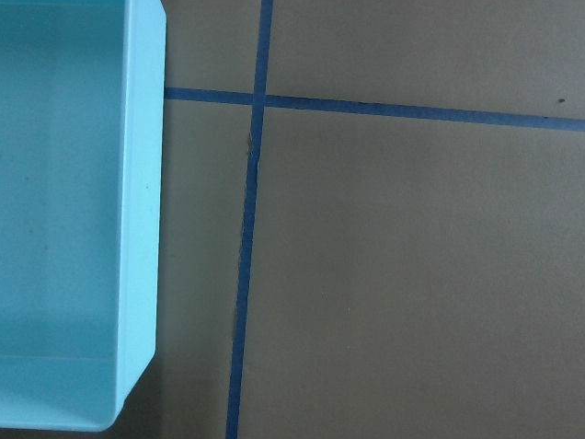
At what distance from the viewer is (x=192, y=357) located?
36.9 cm

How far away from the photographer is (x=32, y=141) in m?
0.363

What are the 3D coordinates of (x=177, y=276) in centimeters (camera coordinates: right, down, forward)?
(-10.0, 4.9, 36.8)

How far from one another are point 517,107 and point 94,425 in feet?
1.334

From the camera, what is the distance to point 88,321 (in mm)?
365

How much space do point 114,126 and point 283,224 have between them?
0.167 metres

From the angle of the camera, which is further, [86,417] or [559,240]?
[559,240]

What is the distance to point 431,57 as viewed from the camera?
0.368 metres

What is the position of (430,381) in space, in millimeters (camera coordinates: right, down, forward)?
(120, 141, 370)

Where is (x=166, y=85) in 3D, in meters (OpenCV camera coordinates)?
(-0.109, -0.116, 0.366)

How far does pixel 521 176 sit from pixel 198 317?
306 millimetres

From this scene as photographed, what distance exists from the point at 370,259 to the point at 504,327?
131 mm

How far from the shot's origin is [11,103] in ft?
1.190

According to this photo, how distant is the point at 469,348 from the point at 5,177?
0.427 m

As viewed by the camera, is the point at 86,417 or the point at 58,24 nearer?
the point at 86,417

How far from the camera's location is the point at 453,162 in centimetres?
36.9

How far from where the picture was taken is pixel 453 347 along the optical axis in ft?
1.213

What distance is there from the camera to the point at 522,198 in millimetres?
369

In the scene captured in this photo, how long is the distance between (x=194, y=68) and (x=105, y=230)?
15.9 cm

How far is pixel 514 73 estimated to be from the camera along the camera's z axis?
36.8cm

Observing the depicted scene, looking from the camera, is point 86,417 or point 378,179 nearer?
point 86,417
